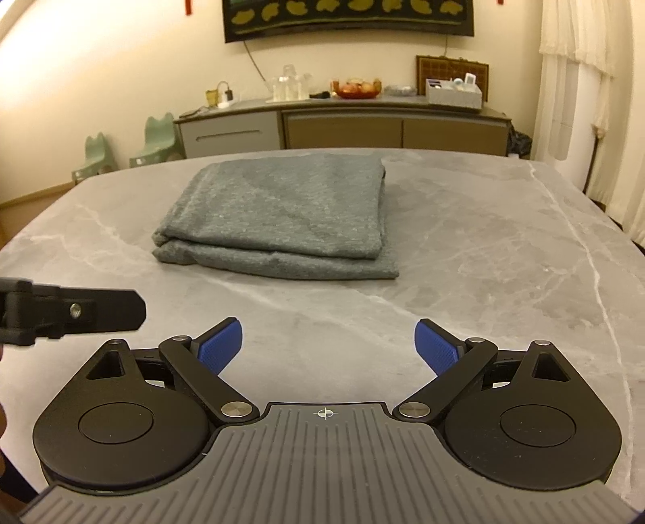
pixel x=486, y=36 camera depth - 1.226 metres
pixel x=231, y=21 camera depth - 1.335 metres
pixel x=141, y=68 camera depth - 1.583 metres
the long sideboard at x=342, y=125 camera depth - 1.411 metres
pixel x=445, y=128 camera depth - 1.310 metres
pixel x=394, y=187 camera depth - 0.422 metres
